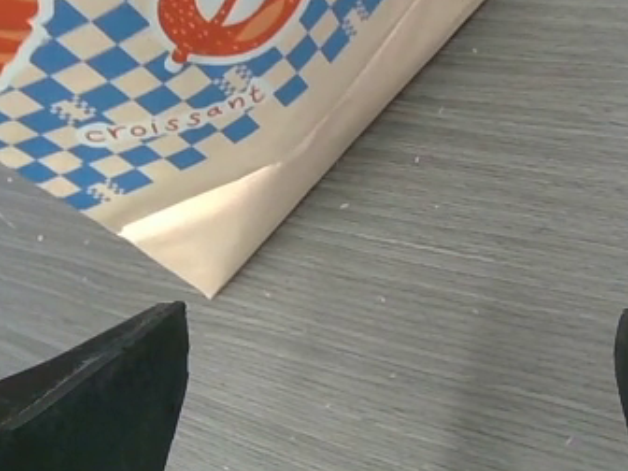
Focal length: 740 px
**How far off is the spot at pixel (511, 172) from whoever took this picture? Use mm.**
327 mm

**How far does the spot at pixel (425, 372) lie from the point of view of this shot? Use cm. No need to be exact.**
31 cm

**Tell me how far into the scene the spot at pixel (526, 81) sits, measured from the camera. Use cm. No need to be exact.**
34 cm

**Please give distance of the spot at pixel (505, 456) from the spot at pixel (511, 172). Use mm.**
125 mm

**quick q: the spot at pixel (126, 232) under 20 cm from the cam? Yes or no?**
no

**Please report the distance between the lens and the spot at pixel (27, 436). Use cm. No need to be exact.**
9 cm

